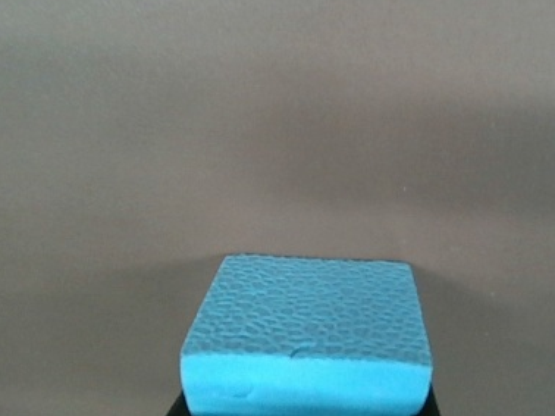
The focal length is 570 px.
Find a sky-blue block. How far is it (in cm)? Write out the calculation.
Position in the image: (306, 359)
Edge pixels: (188, 402), (423, 402)
Size in pixels = 423 - 188 = 235 px
Actual size ≈ 5.6 cm
Depth = focal length × actual size / size in pixels = 570 × 5.6 / 235 = 13.6 cm
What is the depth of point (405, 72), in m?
0.17
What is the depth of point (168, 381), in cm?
19.6
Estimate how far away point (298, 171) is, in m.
0.17
